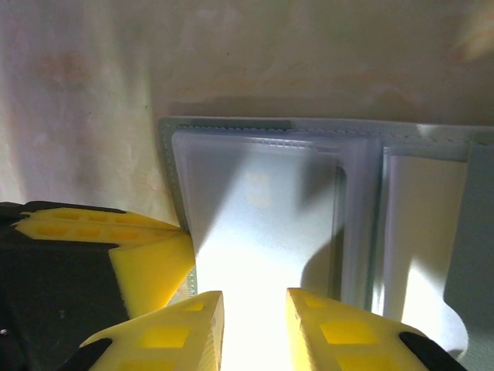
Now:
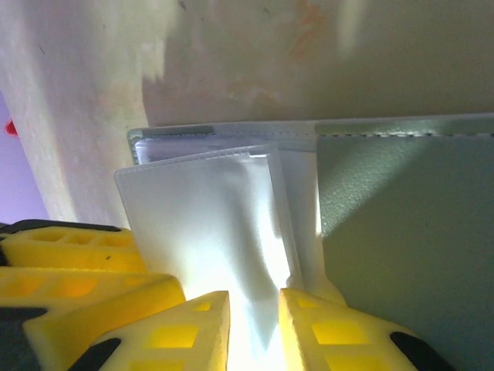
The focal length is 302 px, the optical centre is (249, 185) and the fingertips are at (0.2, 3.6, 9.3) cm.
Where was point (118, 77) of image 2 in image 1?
[145, 45]
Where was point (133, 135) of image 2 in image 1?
[168, 124]
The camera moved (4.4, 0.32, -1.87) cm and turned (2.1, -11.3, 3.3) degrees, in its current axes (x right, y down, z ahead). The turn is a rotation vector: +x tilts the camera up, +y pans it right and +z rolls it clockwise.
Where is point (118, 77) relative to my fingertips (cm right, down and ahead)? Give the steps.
Same point in image 1: (145, 45)
Lens distortion: small
Corrected for the turn = (145, 45) rotated by (-2.1, 11.3, -3.3) degrees = (202, 69)
Parallax in x = 202 - 118 = 84 px
Pixels from centre = 202 - 249 = -47 px
Depth = (focal length * move right - pixels from centre * move ahead) / parallax = (302 * 4.4 - (-47) * (-1.87)) / 84 = (1328.8 - 87.89) / 84 = 1240.91 / 84 = 14.8 cm
Right of the camera = (x - centre x) * depth / focal length = (118 - 249) * 14.8 / 302 = -6.4 cm
Down from the camera = (y - centre y) * depth / focal length = (77 - 185) * 14.8 / 302 = -5.3 cm
Offset = (right, down, depth) - fingertips = (-6.4, -5.3, 14.8) - (0.2, 3.6, 9.3) = (-6.6, -8.9, 5.5) cm
Between the fingers? no
